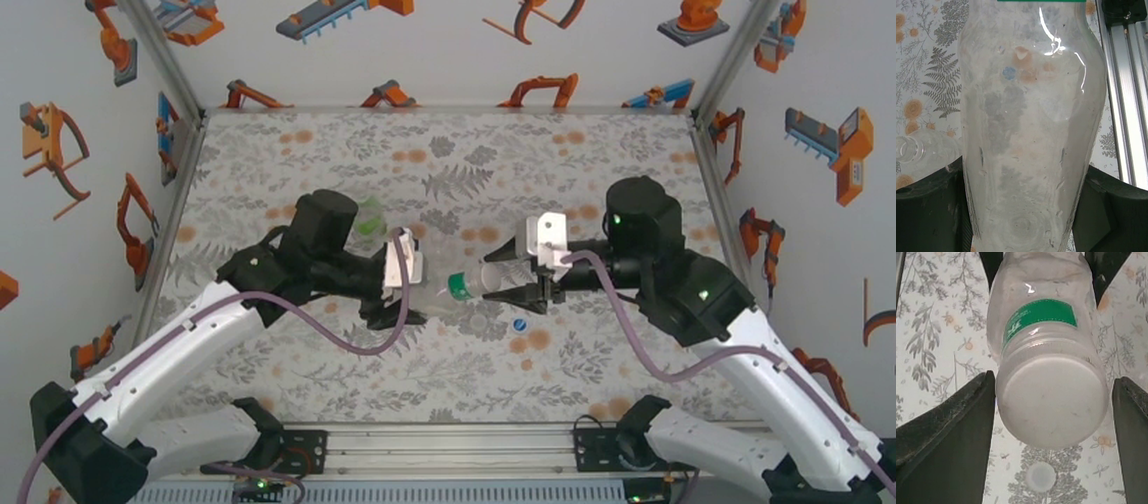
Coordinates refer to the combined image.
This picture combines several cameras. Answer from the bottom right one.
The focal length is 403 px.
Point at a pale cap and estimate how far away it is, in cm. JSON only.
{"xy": [1039, 475], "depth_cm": 44.0}
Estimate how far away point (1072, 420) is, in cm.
14.3
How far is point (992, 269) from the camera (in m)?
0.246
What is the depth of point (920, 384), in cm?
45.5
